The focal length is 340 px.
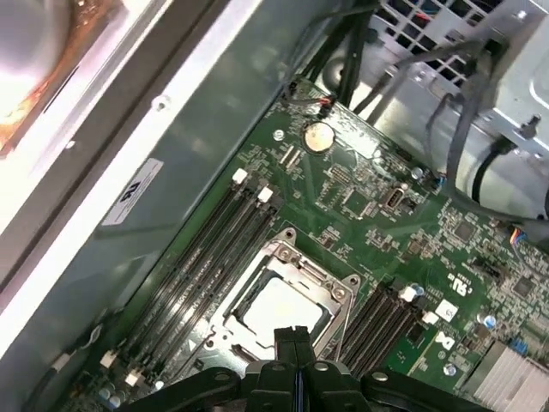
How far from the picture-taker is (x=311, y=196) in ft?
0.78

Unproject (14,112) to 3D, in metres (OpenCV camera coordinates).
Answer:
(-0.194, -0.072, 0.252)

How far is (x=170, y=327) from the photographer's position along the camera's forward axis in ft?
0.77

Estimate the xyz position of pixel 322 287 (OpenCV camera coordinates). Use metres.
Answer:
(0.034, 0.053, 0.231)

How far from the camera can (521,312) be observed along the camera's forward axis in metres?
0.24

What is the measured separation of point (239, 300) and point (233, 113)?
12.4cm

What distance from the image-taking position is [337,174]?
0.24 m

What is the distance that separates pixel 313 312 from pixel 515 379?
0.15 meters

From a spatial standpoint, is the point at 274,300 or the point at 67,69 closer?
the point at 274,300

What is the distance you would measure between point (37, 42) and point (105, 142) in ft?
0.75

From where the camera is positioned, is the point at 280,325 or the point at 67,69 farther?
the point at 67,69

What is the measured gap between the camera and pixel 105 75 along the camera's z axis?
26.1 centimetres

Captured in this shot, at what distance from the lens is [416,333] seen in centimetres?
22.0

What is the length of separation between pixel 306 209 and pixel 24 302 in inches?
6.94

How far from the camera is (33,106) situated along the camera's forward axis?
0.819 ft

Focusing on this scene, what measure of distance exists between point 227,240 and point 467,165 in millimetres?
186

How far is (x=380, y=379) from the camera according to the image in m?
0.11

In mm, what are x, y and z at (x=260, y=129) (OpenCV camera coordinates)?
(-9, -56, 238)

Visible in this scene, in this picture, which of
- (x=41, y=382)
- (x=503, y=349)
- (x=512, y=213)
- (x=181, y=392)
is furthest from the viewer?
(x=512, y=213)

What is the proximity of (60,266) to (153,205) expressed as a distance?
71 millimetres

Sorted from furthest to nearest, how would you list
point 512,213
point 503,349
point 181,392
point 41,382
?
point 512,213 > point 503,349 > point 41,382 > point 181,392

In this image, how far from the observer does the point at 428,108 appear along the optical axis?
9.99 inches
